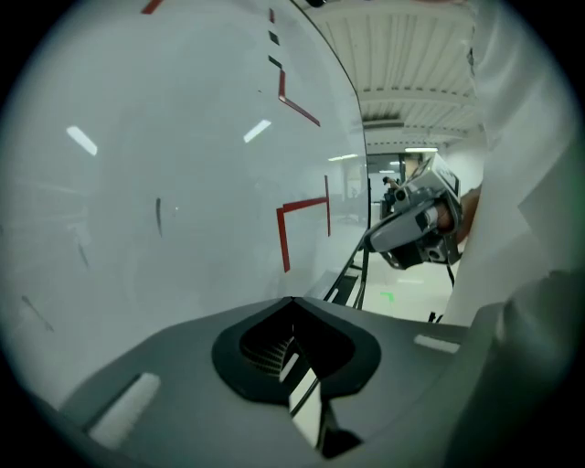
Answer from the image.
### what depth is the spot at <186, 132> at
6.9 cm

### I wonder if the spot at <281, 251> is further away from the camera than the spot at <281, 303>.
yes

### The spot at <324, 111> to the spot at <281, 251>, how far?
30.3 cm

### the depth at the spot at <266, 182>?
13.5 cm

